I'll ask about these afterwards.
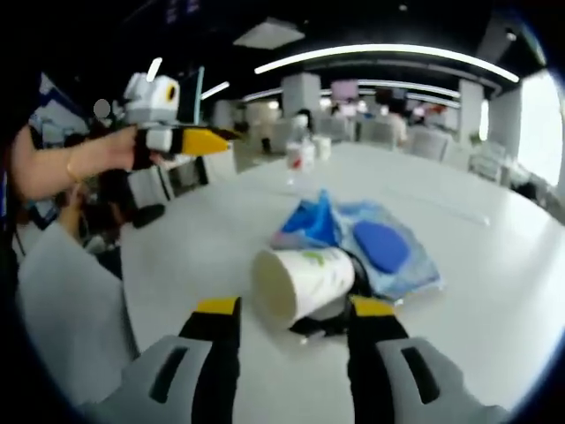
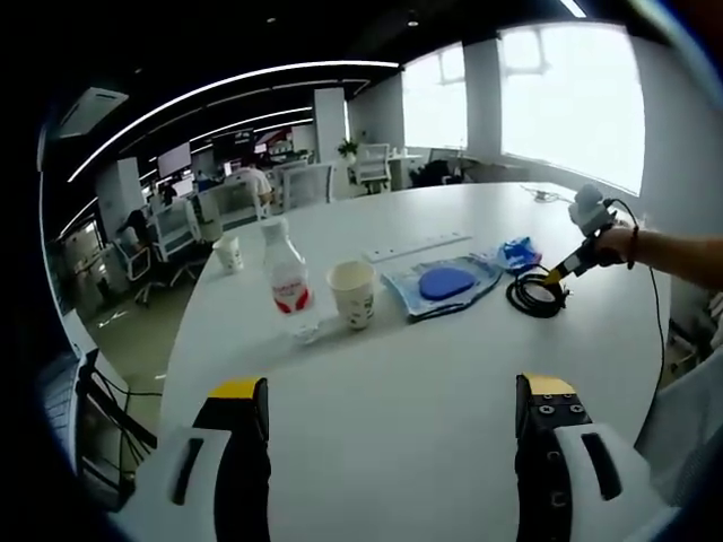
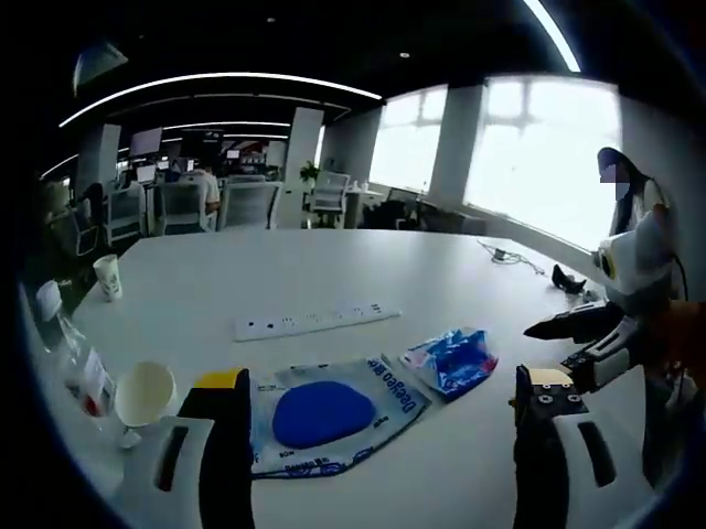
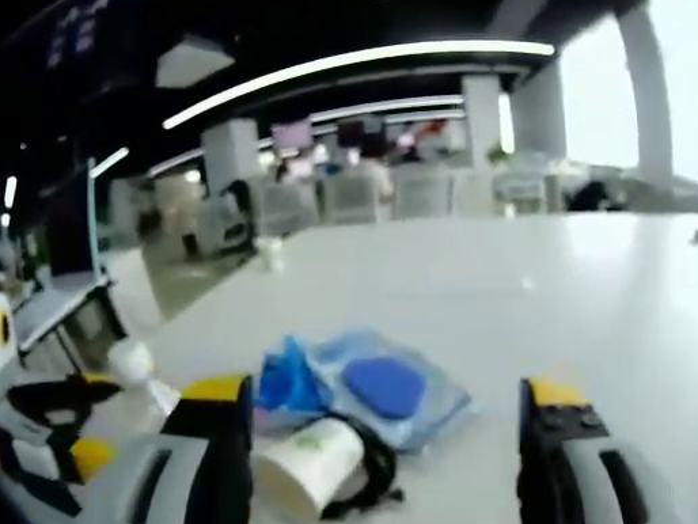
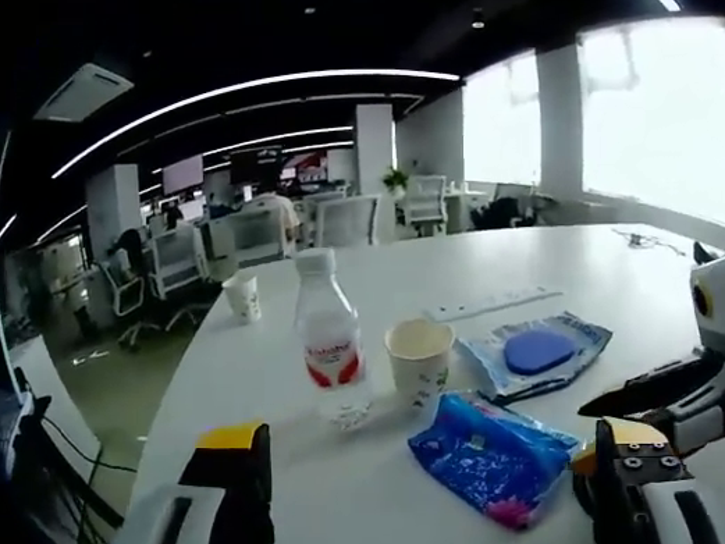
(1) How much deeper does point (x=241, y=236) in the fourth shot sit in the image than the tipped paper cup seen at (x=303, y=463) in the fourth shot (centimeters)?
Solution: 281.3 cm
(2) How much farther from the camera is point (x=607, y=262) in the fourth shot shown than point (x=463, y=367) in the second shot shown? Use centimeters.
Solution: 19.7 cm
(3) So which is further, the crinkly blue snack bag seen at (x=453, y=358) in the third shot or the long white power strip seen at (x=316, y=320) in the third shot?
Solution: The long white power strip
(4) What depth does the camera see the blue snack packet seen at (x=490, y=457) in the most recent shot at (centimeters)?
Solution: 18.8 cm
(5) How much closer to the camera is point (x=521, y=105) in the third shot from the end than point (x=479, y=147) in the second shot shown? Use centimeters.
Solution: 95.7 cm
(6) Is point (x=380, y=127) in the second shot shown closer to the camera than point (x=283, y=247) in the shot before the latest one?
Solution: No
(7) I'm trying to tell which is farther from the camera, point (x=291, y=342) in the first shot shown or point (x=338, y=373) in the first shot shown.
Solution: Point (x=291, y=342) in the first shot shown
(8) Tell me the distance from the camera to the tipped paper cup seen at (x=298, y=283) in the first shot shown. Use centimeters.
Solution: 12.8 cm
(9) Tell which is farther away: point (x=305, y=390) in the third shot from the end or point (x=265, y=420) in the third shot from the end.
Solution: Point (x=305, y=390) in the third shot from the end
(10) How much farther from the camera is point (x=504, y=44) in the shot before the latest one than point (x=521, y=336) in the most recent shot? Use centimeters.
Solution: 240.4 cm
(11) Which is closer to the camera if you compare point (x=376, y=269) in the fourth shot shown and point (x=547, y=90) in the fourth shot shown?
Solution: Point (x=376, y=269) in the fourth shot shown
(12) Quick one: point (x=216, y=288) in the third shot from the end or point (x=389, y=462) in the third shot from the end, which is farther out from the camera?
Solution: Point (x=216, y=288) in the third shot from the end
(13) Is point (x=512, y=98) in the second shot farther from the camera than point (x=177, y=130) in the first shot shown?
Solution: Yes
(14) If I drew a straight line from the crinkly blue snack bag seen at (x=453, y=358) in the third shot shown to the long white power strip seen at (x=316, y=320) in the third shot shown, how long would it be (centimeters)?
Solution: 22.7 cm
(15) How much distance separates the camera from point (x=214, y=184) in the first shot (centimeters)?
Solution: 54.5 cm
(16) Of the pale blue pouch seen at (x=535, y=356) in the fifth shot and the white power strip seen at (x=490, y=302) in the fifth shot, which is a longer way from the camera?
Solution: The white power strip
